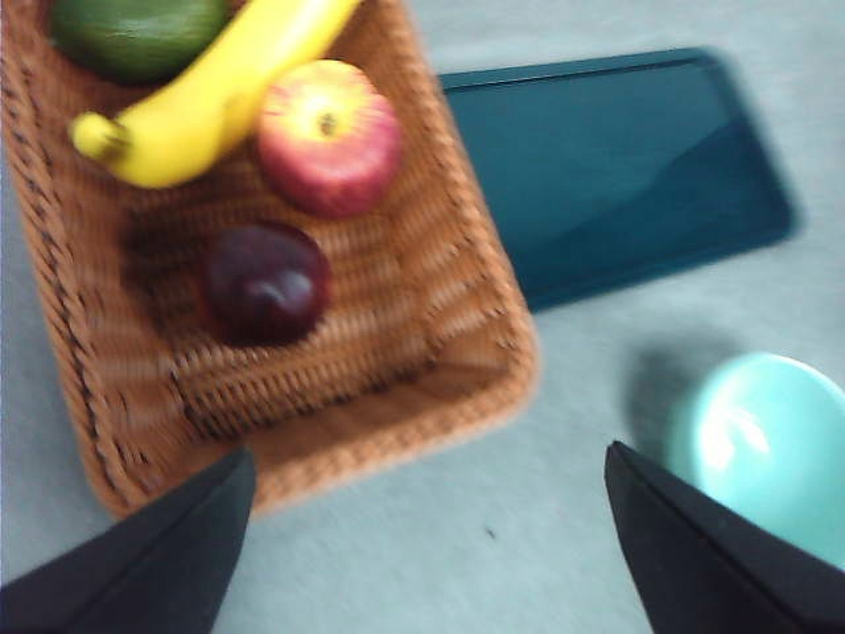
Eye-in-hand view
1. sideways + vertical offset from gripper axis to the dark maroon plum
Left: 7.0cm; up: 0.1cm.
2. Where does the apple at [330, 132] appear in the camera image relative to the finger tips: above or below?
Above.
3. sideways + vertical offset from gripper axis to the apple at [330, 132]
Left: 4.7cm; up: 5.4cm.
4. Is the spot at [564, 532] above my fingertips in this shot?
No.
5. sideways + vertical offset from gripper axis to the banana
Left: 11.6cm; up: 5.3cm.
